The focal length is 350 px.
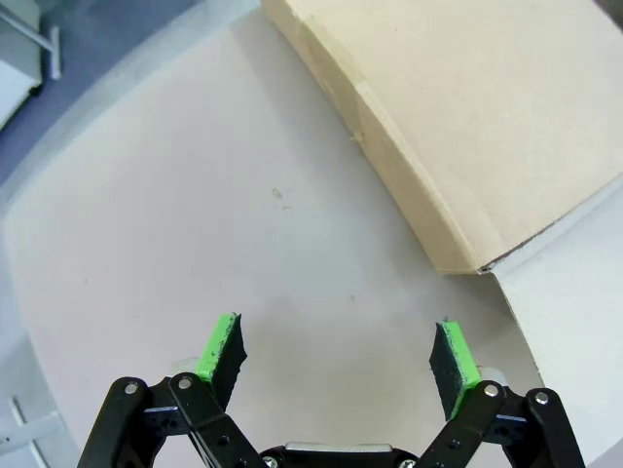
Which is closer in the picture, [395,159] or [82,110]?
[395,159]

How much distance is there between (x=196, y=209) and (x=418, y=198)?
17.9 centimetres

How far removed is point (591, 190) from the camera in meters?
0.110

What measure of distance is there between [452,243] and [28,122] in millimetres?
2150

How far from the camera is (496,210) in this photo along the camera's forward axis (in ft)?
0.410

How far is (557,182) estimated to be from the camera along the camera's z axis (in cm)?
11.5

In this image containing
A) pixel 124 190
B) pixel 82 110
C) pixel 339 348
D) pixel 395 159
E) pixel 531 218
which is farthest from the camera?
pixel 82 110

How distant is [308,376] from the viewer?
9.51 inches

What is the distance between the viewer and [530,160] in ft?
0.393

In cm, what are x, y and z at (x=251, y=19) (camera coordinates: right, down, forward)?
(-5.6, -20.5, 28.1)

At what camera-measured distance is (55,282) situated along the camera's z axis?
28.7 centimetres

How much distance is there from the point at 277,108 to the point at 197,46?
0.115 metres

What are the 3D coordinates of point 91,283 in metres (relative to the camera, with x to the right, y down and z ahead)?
(-0.202, 0.040, 0.279)

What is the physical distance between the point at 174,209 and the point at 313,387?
176 mm

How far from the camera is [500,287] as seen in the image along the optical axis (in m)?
0.134

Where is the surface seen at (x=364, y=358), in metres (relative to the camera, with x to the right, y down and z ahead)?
(0.037, 0.084, 0.237)

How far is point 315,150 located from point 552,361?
0.208 meters

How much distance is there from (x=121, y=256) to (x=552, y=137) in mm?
313

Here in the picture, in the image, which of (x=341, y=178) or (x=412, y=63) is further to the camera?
(x=341, y=178)

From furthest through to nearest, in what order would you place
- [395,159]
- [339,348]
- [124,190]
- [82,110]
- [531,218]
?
[82,110] > [124,190] > [339,348] > [395,159] > [531,218]

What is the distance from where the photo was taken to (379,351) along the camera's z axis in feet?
0.775

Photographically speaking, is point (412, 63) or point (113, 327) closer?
point (412, 63)

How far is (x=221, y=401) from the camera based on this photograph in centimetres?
10.9
